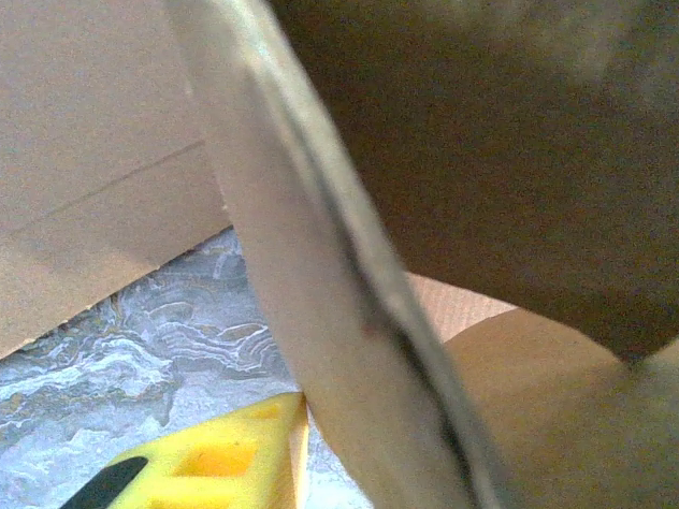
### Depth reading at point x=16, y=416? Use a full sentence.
The distance from the camera to point x=16, y=416 is 148 mm.

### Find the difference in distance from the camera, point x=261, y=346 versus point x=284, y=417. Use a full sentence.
Seen from the camera, point x=261, y=346 lies further off than point x=284, y=417 by about 94 mm.

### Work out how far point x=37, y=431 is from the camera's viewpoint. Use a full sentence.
Point x=37, y=431 appears at a camera distance of 148 mm.

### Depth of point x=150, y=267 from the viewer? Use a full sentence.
The distance between the lens and point x=150, y=267 is 171 mm.

